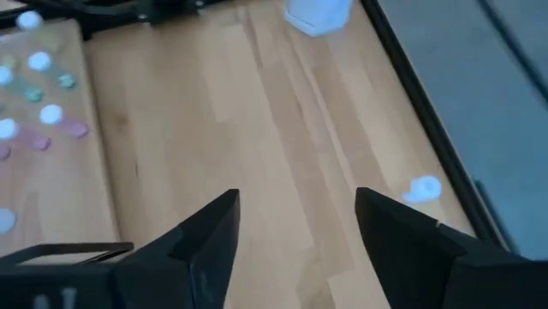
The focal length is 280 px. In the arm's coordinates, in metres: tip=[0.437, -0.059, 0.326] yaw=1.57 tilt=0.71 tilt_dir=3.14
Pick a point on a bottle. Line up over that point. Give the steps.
Bottle: pixel (425, 188)
Spot straight below the gripper: (278, 239)
Error right in the picture ≈ 0.203 m
Error up in the picture ≈ 0.065 m
Picture right, in the arm's axes = (cos(yaw), sin(yaw)) = (cos(1.57), sin(1.57)) = (0.001, 1.000)
Picture up, in the arm's axes = (-sin(yaw), cos(yaw)) = (-1.000, 0.001)
Move = error right × picture right + error up × picture up = 0.203 × (0.001, 1.000) + 0.065 × (-1.000, 0.001) = (-0.065, 0.203) m
Target = tip + move = (0.437, -0.059) + (-0.065, 0.203) = (0.372, 0.144) m
Length of the move = √((-0.065)² + 0.203²) = 0.213 m
Lined up to begin with (within 0.02 m)? 0.213 ≥ 0.02, so no
